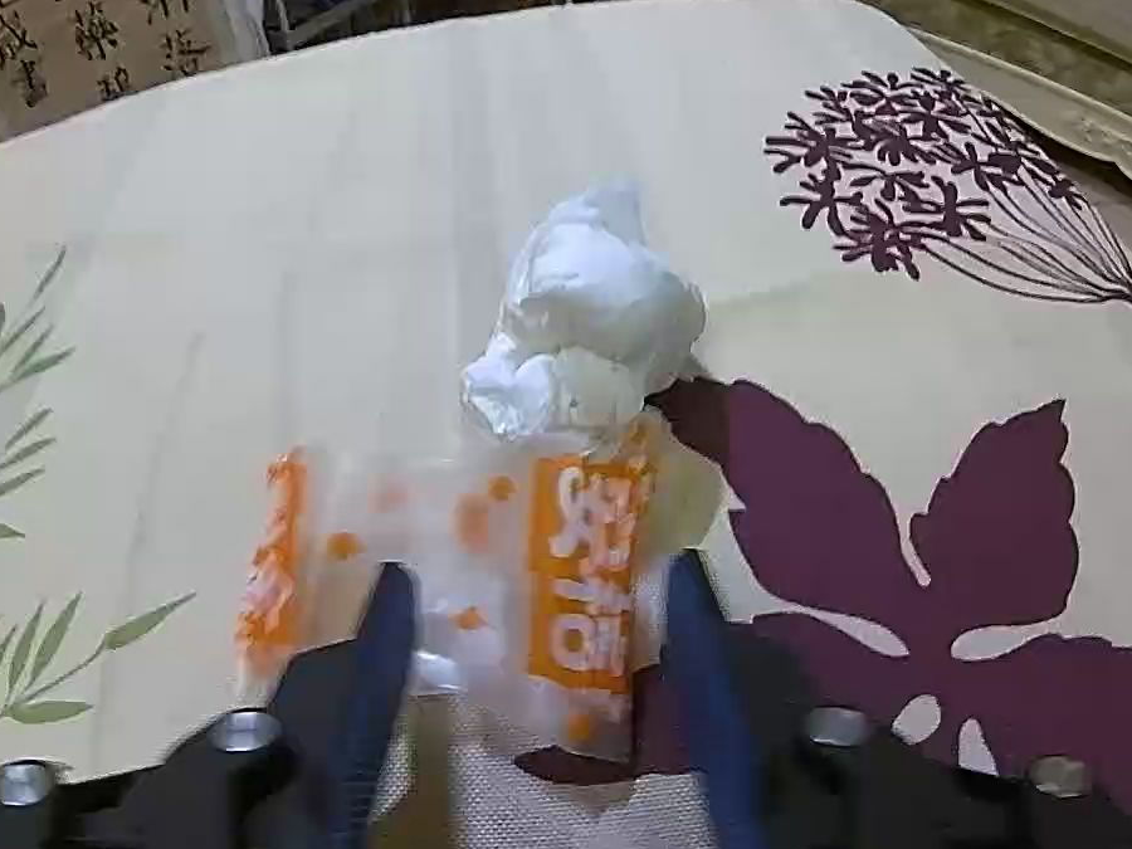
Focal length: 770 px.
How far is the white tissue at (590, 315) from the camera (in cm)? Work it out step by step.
True span ~ 4.2 cm
Edges: (483, 419), (655, 253)
Apparent span = sqrt((655 - 483)**2 + (419 - 253)**2) = 239 px
Distance from the camera = focal length * true span / apparent span = 770 * 4.2 / 239 = 13.5 cm
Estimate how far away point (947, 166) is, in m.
0.200
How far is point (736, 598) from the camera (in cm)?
12.8
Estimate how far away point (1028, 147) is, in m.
0.207
